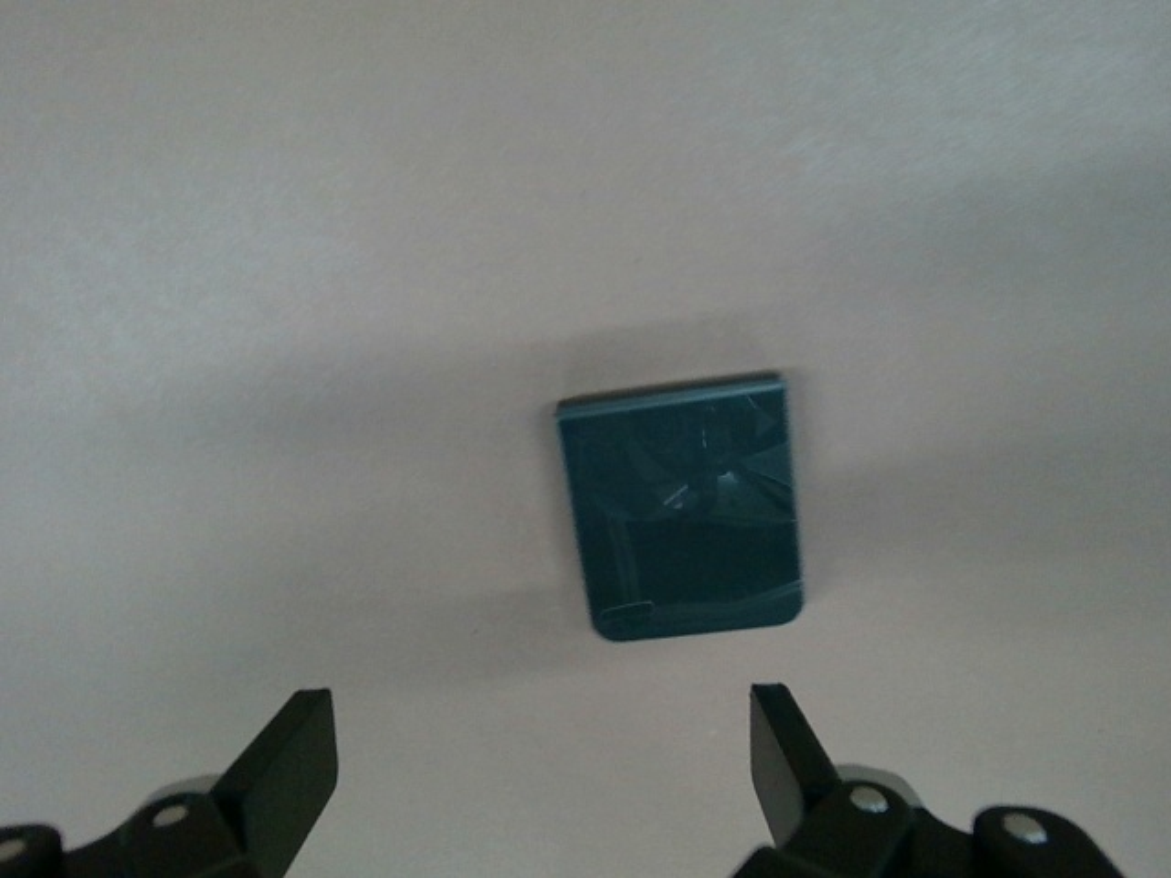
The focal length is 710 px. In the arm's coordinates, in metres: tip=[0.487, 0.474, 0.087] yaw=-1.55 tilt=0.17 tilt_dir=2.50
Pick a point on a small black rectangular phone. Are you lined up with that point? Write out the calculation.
Small black rectangular phone: at (685, 507)
Going straight down, the gripper lands at: (577, 572)
Error right in the image ≈ 0.034 m
Error up in the image ≈ 0.022 m
Image right, in the arm's axes = (cos(yaw), sin(yaw)) = (cos(-1.55), sin(-1.55)) = (0.021, -1.000)
Image up, in the arm's axes = (-sin(yaw), cos(yaw)) = (1.000, 0.021)
Move = error right × image right + error up × image up = 0.034 × (0.021, -1.000) + 0.022 × (1.000, 0.021) = (0.023, -0.034) m
New position = tip + move = (0.487, 0.474) + (0.023, -0.034) = (0.510, 0.440) m
Length of the move = √(0.023² + (-0.034)²) = 0.041 m
Lined up (within 0.02 m)? 0.041 ≥ 0.02, so no
